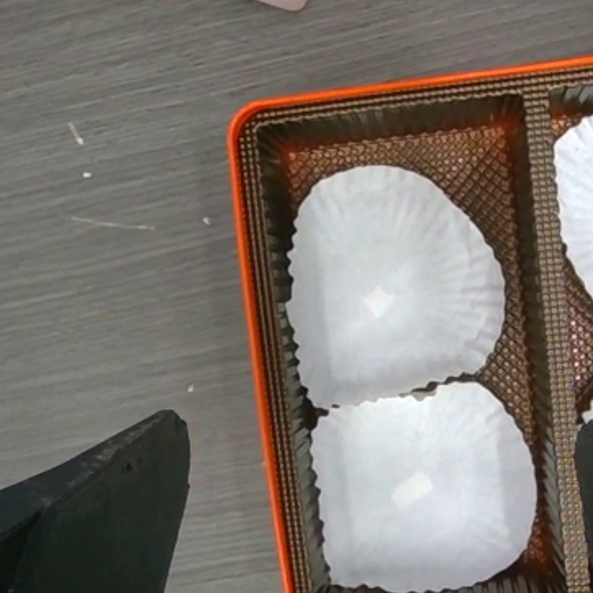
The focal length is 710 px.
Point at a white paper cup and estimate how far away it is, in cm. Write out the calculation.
Location: (423, 461)
Edge pixels: (415, 396), (438, 588)
Apparent size = sqrt((438 - 415)**2 + (588 - 396)**2) = 193 px
Actual size ~ 7.9 cm
Depth = focal length * actual size / apparent size = 710 * 7.9 / 193 = 29.1 cm
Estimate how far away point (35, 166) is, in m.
0.304
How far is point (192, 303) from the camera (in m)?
0.306
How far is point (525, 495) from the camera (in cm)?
29.2
